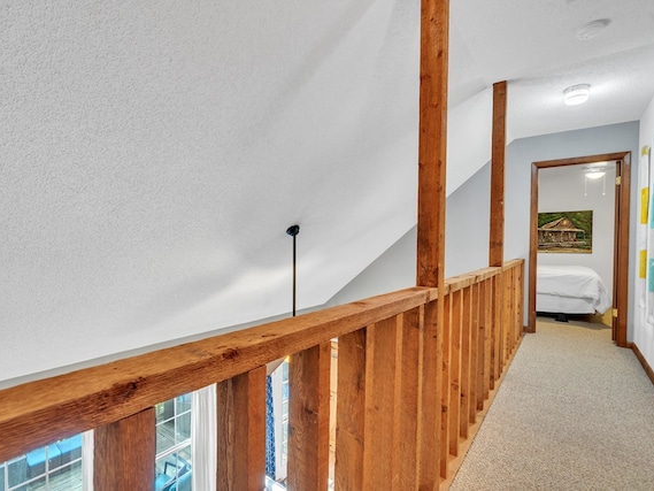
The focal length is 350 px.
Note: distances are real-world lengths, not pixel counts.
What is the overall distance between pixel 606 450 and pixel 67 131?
2829 mm

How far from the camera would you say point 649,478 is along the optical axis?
1.63 meters

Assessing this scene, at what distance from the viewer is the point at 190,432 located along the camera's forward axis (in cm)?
410

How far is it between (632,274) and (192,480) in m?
5.27

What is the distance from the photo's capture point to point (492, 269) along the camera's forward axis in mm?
2320

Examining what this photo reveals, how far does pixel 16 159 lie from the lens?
119 centimetres

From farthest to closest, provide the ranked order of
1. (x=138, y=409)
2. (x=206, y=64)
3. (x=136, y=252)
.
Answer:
(x=136, y=252) → (x=206, y=64) → (x=138, y=409)

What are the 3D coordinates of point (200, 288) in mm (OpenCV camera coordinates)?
(-1036, 347, 2838)

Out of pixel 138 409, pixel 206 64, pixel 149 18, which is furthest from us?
pixel 206 64

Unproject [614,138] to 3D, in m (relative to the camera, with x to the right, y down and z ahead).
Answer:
(2.90, -1.08, 3.58)

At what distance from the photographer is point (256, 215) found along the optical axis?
2.31m

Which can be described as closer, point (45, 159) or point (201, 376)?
point (201, 376)

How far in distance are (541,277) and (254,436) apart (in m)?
5.34

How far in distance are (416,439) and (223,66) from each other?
1518 mm

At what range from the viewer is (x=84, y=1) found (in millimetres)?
970

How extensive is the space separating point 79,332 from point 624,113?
4934 millimetres

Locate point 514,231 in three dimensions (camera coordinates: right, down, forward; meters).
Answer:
(2.15, -0.16, 4.06)

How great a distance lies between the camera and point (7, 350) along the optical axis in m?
2.16

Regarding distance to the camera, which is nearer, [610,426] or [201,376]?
[201,376]

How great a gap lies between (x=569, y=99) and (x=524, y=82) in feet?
1.59

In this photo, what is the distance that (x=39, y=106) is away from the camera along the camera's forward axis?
1.10m

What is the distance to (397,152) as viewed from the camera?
8.83 ft

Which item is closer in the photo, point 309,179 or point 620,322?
point 309,179
